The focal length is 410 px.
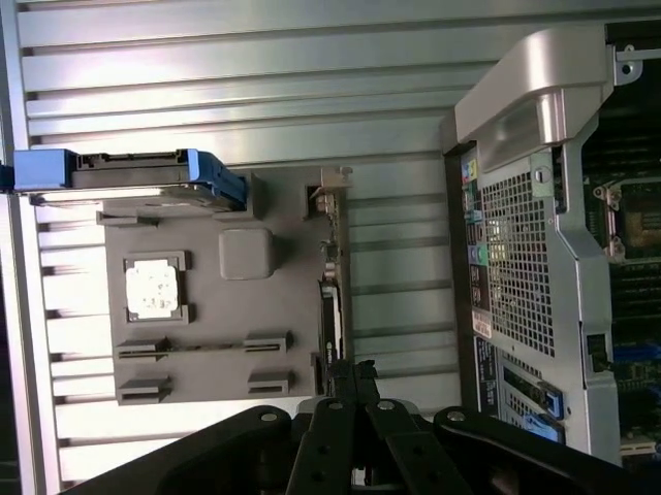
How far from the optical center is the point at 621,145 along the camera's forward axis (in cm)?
35.2

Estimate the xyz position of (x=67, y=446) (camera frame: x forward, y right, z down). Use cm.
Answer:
(37.5, -24.4, 18.1)

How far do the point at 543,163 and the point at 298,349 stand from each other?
24.7 cm

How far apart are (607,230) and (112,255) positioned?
0.44 m

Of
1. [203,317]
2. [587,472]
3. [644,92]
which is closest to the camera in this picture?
[587,472]

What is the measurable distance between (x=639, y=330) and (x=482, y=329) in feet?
0.49

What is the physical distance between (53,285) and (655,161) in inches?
21.71

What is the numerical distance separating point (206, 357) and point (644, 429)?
398 mm

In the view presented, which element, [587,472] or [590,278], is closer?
[587,472]

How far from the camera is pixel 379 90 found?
1.205 ft

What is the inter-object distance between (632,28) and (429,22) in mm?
200

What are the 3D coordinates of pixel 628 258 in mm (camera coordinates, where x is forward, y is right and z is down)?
(355, 264, 5)

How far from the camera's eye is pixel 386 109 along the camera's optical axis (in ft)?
1.21

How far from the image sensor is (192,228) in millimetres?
362

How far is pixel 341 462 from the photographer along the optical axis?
0.08 metres

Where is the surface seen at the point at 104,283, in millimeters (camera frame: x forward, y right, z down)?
(368, -205, 28)

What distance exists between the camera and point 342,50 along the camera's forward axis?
0.37 meters

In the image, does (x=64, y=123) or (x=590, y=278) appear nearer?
(x=590, y=278)

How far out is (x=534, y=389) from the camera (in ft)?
0.94

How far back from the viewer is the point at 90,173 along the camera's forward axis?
21.4 cm

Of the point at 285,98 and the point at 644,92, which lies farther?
the point at 285,98

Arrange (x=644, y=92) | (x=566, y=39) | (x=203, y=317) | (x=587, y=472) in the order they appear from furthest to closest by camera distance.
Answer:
(x=203, y=317), (x=644, y=92), (x=566, y=39), (x=587, y=472)

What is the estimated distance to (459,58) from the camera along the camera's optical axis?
14.41 inches
